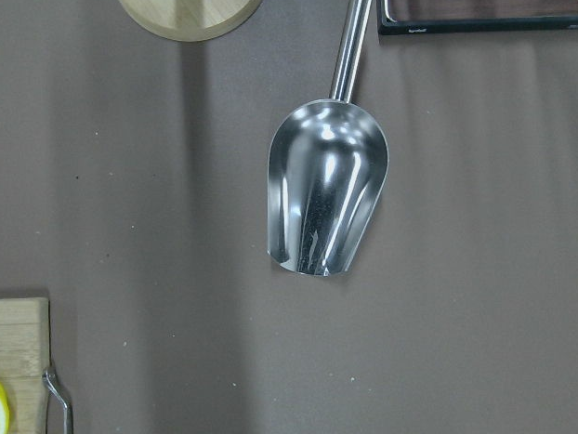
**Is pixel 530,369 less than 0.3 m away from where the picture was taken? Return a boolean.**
false

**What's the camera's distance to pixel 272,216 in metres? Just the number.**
0.362

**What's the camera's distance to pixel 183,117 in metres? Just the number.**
0.389

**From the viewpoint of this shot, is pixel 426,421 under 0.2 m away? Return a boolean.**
false

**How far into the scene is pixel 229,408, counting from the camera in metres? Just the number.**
0.374

